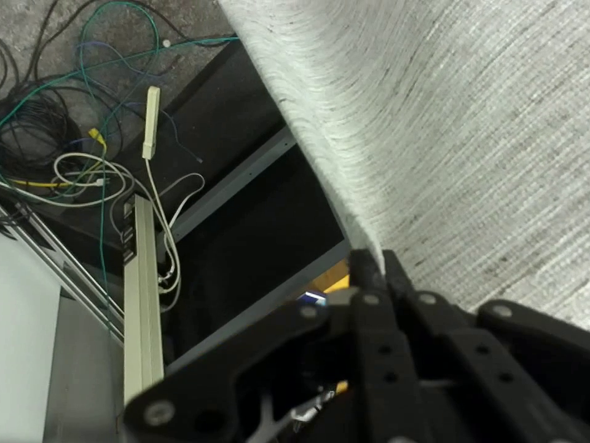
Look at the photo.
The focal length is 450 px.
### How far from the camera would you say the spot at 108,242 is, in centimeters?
187.3 centimeters

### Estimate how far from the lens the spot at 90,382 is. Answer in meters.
1.555 meters

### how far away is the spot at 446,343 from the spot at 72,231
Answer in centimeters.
191.8 centimeters

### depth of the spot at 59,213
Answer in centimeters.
170.7 centimeters

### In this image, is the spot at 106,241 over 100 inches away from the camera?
no

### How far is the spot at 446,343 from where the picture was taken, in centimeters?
10.2 centimeters

